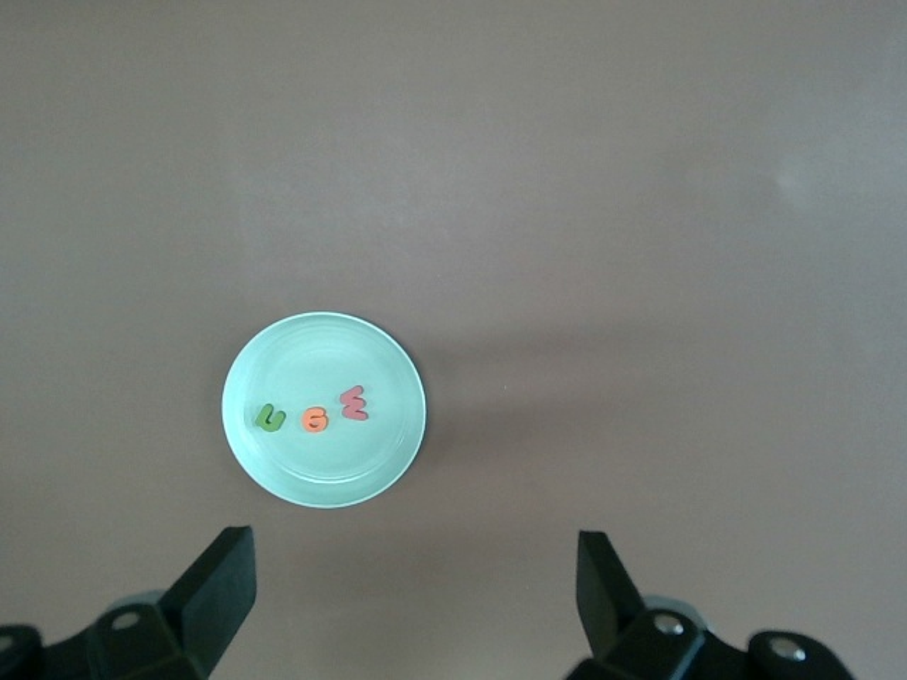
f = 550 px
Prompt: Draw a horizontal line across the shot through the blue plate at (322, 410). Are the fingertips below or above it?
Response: below

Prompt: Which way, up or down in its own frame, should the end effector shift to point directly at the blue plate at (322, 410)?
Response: down

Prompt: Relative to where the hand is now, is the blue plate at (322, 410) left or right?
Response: left

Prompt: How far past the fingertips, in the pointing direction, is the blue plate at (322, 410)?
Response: 39.3 centimeters

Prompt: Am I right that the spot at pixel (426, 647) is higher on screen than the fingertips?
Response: no

